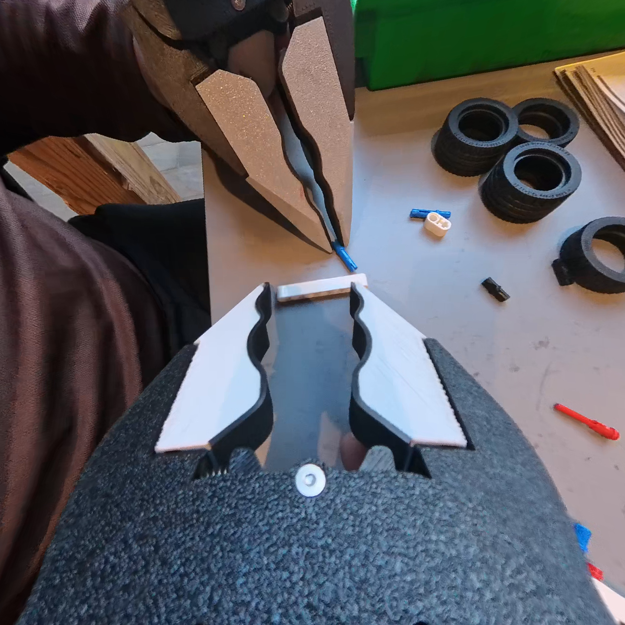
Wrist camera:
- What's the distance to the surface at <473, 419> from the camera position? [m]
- I'd estimate 0.068 meters.
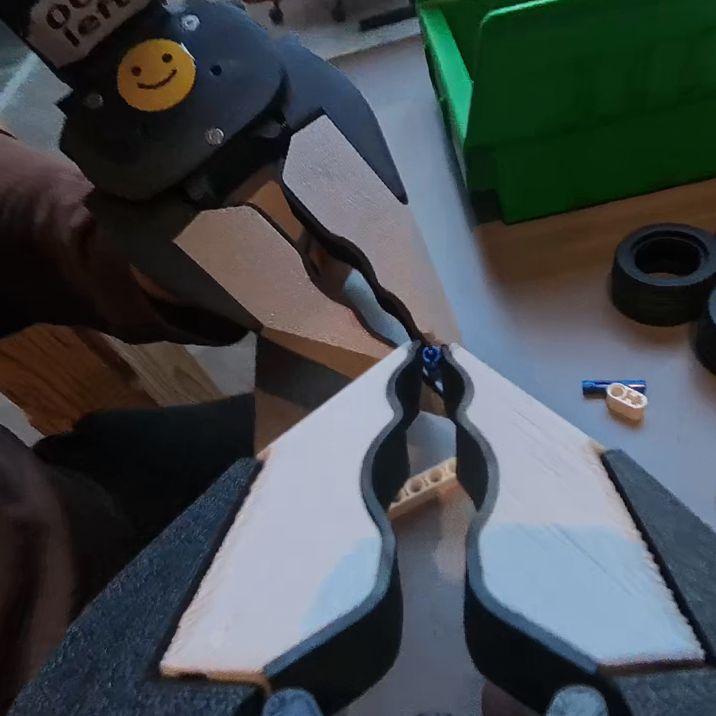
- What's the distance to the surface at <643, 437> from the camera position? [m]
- I'd estimate 0.190 meters.
